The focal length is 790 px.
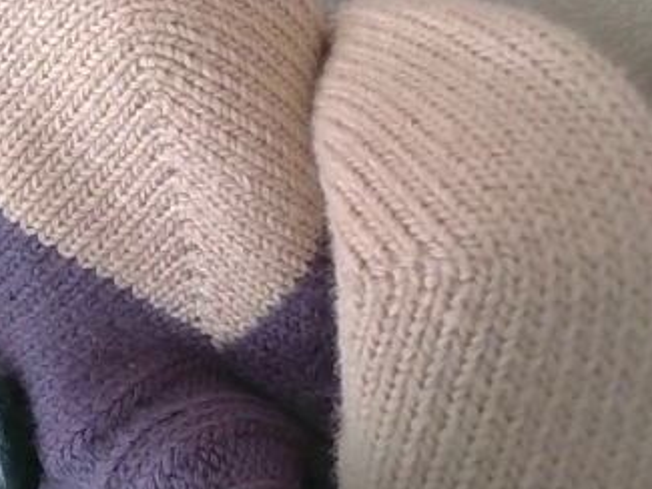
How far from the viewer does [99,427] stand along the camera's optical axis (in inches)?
3.07

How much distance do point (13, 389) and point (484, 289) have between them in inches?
2.02

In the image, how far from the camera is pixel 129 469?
0.247 feet

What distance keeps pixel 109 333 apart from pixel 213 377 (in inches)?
0.47

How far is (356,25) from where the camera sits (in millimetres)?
79

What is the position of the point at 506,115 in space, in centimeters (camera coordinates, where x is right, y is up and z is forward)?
(1.5, 1.1, 6.8)

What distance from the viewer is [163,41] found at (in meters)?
0.075

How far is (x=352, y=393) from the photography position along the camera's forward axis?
0.072m

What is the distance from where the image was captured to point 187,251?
0.259ft

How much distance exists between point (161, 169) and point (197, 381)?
0.022m

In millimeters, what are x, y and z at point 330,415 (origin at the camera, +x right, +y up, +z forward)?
(0, -18, 82)

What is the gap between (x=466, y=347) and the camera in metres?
0.065

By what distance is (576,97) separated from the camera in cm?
6.8

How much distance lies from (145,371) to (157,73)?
0.030 metres

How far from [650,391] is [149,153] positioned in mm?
49

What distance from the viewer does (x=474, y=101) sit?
7.0cm

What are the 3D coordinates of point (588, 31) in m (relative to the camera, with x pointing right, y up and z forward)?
(0.024, 0.020, 0.078)
